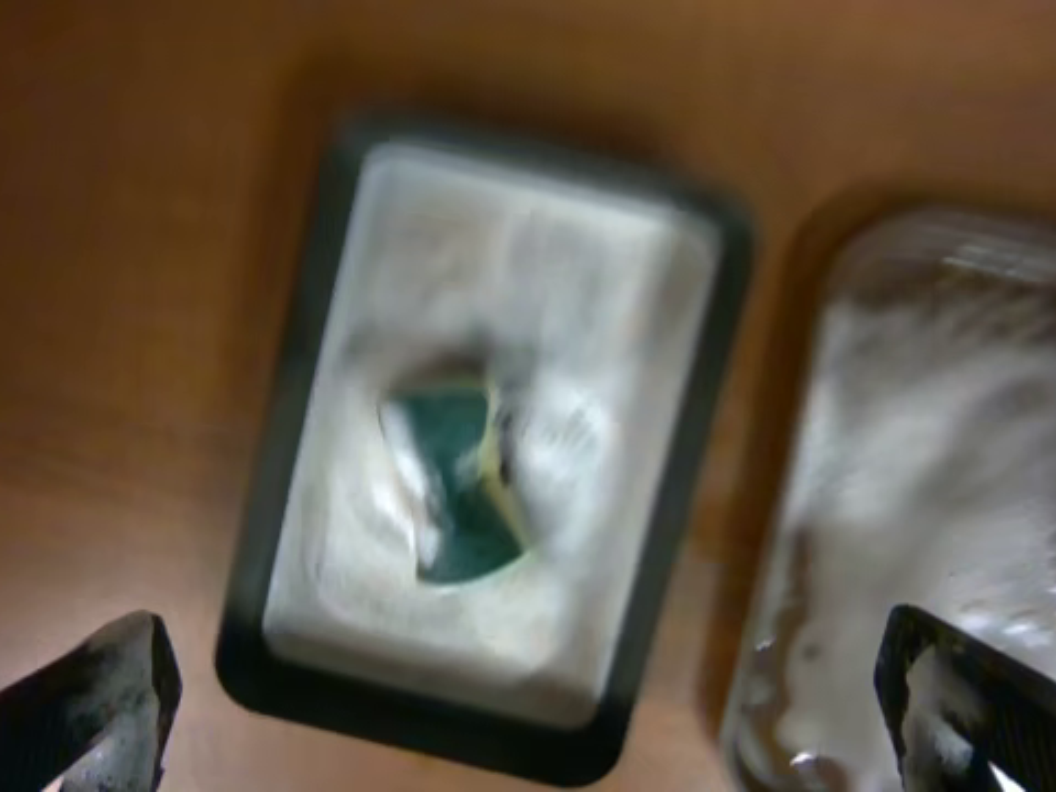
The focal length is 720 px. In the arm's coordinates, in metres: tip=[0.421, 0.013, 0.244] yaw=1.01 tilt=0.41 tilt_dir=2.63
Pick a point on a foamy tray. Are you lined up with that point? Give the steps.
Foamy tray: at (518, 260)
Going straight down, the gripper lands at: (539, 445)
Error right in the picture ≈ -0.011 m
Error up in the picture ≈ 0.087 m
Picture right, in the arm's axes = (cos(yaw), sin(yaw)) = (cos(1.01), sin(1.01)) = (0.532, 0.847)
Picture up, in the arm's axes = (-sin(yaw), cos(yaw)) = (-0.847, 0.532)
Move = error right × picture right + error up × picture up = -0.011 × (0.532, 0.847) + 0.087 × (-0.847, 0.532) = (-0.080, 0.037) m
Target = tip + move = (0.421, 0.013) + (-0.080, 0.037) = (0.341, 0.050) m
Length of the move = √((-0.080)² + 0.037²) = 0.088 m
Lined up (within 0.02 m)? 0.088 ≥ 0.02, so no
